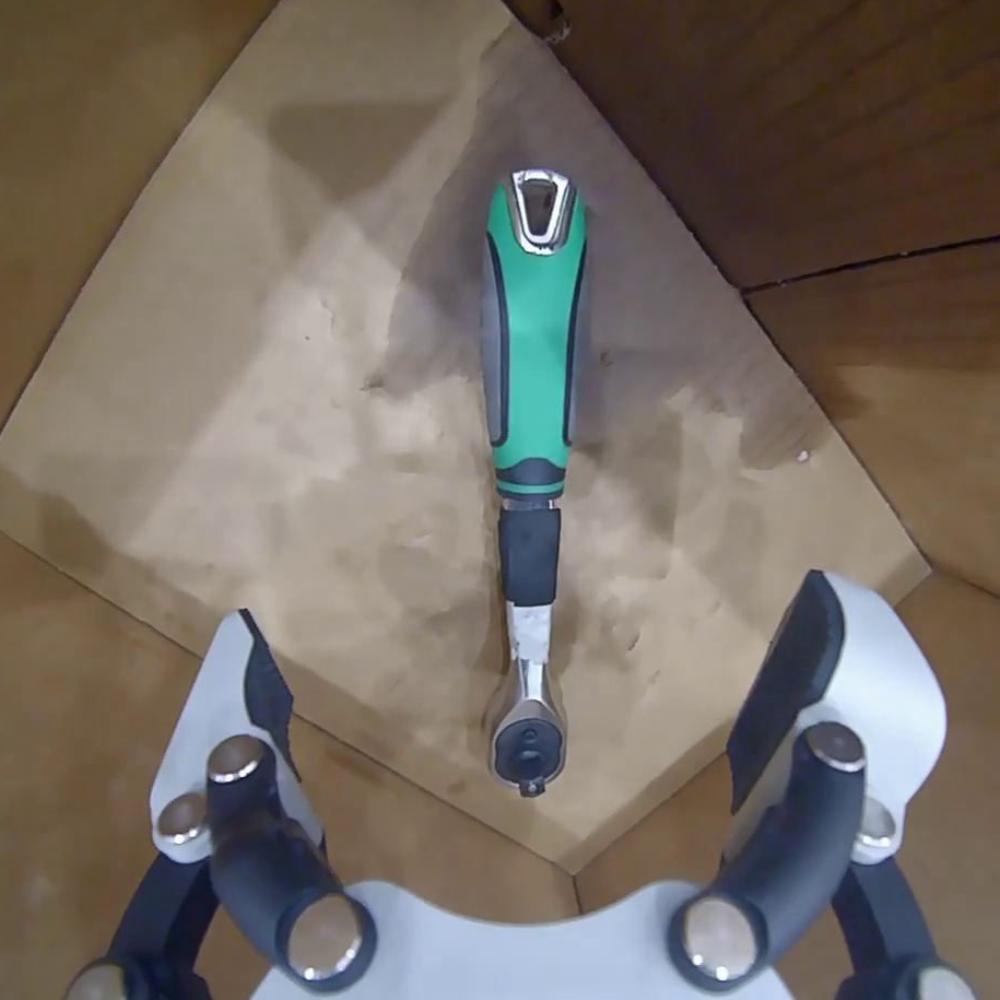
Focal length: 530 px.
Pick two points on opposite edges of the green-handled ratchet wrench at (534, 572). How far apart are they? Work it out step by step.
Real span ≈ 20.2 cm
Edge pixels: (534, 168), (534, 796)
Span in pixels = 796 - 168 = 628 px
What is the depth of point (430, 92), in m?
0.136
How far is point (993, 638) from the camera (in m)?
0.184
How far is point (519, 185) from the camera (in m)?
0.129
